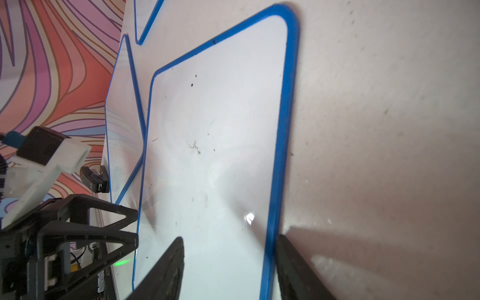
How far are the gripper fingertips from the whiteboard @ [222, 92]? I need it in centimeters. 10.7 cm
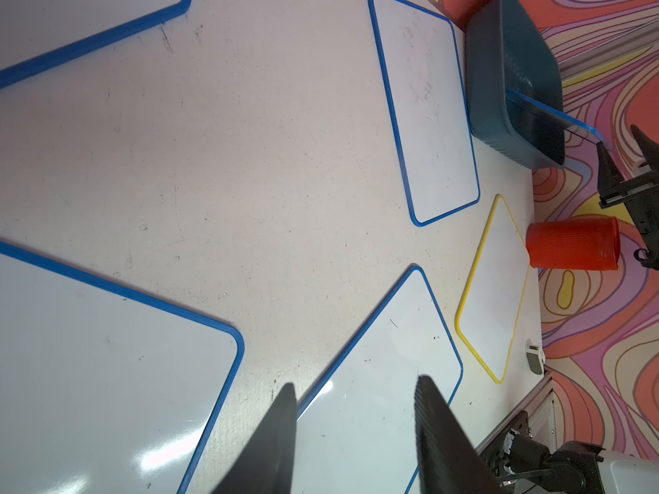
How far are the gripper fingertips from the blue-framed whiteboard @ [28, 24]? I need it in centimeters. 26.6 cm
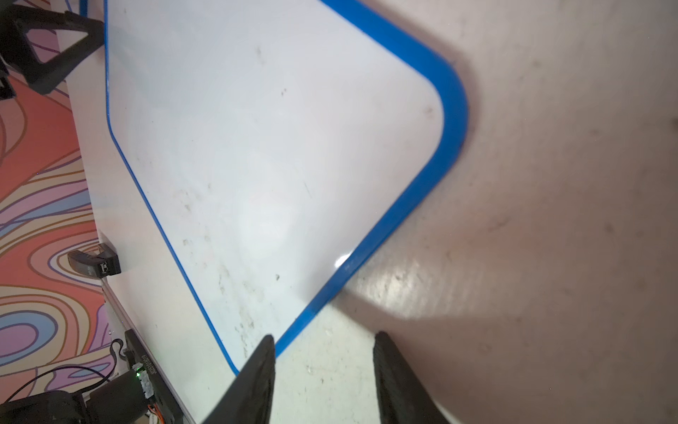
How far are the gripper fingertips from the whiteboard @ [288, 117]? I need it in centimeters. 9.1 cm
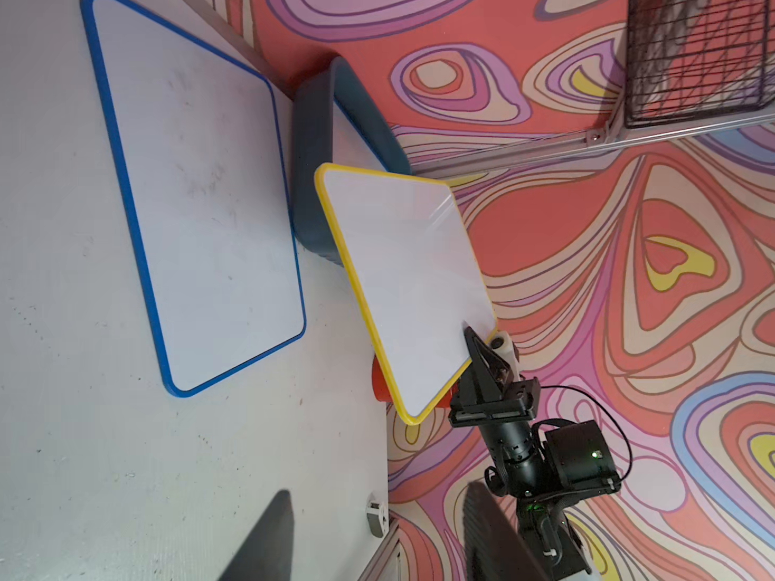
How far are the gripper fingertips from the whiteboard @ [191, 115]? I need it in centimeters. 36.0 cm
